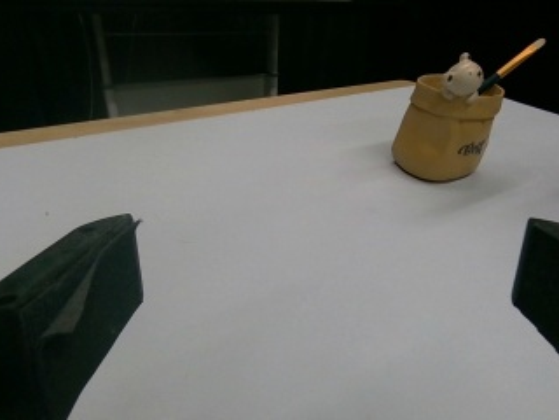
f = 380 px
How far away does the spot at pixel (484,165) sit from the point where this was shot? 0.378 m
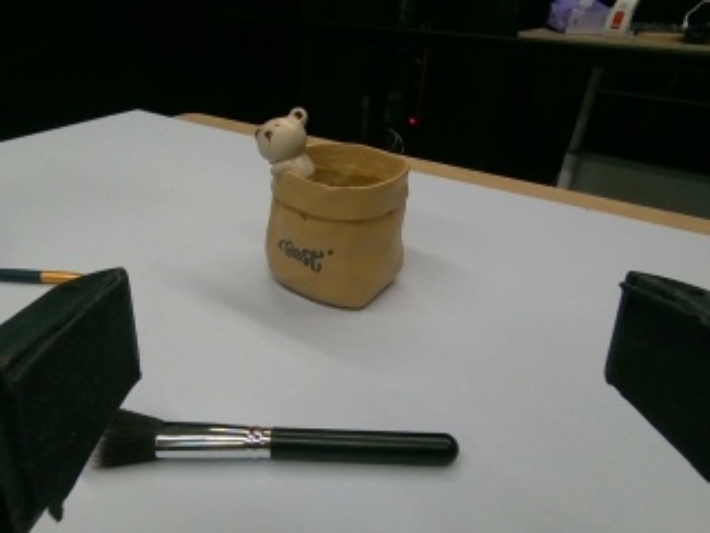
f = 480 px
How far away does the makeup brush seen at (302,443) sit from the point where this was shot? 0.185 m
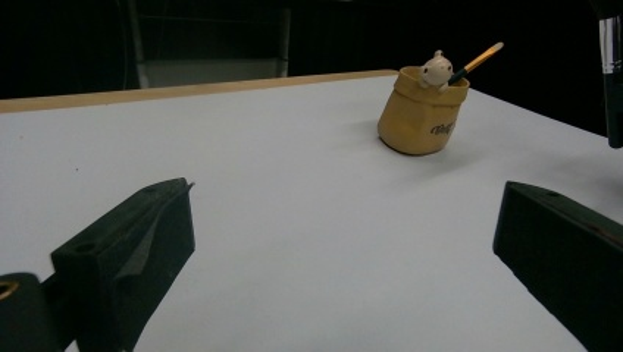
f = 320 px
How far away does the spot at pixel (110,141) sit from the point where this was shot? 0.303 m
